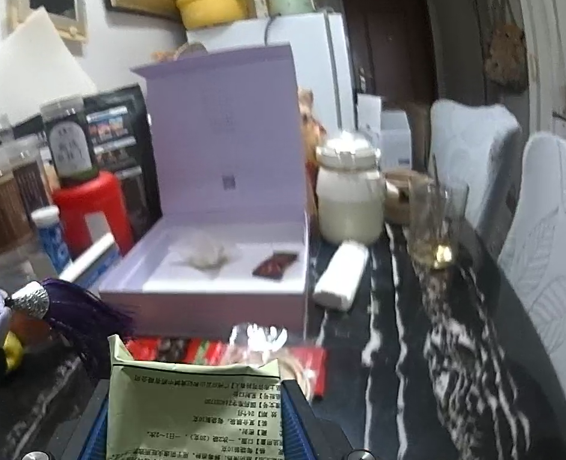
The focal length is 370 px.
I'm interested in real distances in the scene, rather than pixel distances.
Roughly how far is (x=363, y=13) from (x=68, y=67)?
3604mm

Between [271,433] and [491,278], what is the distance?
45.6cm

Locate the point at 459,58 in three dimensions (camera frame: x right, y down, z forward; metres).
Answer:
(1.735, -1.644, 2.963)

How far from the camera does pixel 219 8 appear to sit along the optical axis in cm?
101.9

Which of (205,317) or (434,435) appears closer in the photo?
(434,435)

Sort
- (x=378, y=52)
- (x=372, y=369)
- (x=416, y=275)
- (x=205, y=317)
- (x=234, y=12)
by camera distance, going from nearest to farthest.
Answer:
(x=372, y=369), (x=205, y=317), (x=416, y=275), (x=234, y=12), (x=378, y=52)

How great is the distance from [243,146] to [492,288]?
1.280ft

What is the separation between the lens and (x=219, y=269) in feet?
1.616

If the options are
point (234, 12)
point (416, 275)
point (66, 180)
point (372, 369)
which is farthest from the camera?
point (234, 12)

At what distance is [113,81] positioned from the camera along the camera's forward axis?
82.2 centimetres

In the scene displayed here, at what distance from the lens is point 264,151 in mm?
519

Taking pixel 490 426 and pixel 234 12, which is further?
pixel 234 12

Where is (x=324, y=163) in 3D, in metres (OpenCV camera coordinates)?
(0.060, -0.093, 0.510)

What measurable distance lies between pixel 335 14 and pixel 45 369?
1.166 m

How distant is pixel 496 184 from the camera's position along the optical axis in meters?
0.593

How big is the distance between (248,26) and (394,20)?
3.041m

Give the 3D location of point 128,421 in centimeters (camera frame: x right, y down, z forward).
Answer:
(-4.2, 5.4, 8.8)

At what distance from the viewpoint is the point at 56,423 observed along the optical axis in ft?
0.817

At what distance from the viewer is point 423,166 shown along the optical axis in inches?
40.22

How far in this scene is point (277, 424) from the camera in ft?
0.331

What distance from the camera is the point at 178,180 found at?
0.537 m

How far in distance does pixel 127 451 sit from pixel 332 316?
0.325 m

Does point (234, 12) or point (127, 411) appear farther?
point (234, 12)
